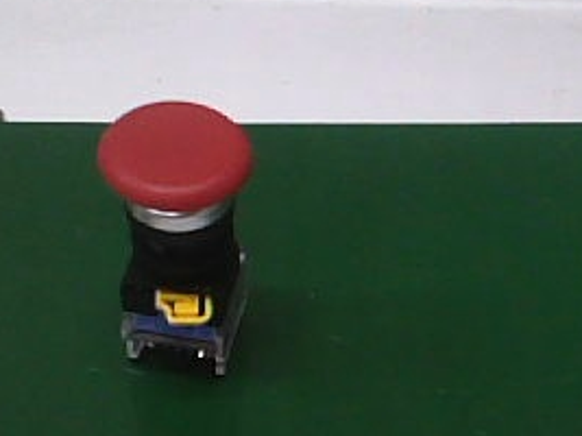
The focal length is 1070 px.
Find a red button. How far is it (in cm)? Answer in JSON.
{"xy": [177, 158], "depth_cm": 27.2}
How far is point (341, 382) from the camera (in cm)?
32.0
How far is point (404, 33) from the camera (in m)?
0.54
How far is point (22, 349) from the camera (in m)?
0.32
